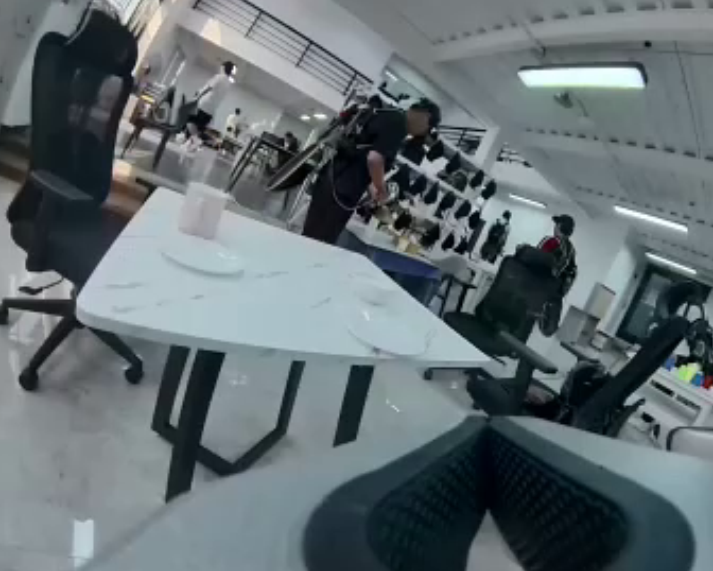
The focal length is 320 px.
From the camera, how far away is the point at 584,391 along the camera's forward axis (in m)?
0.94

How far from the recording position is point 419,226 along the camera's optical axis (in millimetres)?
3616

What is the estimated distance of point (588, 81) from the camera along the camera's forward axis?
172.9cm

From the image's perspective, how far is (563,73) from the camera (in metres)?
1.84

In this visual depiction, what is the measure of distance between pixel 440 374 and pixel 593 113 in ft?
10.57

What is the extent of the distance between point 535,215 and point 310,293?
565.0cm

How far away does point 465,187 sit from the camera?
3.72 m

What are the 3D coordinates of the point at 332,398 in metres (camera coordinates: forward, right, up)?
(1.619, -0.136, -0.550)

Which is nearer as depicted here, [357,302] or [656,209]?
[357,302]

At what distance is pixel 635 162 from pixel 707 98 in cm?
151.3

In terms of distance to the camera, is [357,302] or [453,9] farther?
[453,9]

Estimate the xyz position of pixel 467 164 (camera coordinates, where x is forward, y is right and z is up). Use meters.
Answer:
(3.468, 1.245, 1.443)

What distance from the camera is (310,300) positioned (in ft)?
2.08

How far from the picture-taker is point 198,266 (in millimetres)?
536

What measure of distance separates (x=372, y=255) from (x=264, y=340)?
1800mm

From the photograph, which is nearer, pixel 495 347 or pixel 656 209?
pixel 495 347

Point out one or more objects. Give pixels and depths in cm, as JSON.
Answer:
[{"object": "table", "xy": [255, 296], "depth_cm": 55.1}]

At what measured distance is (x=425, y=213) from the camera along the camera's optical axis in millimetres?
3547
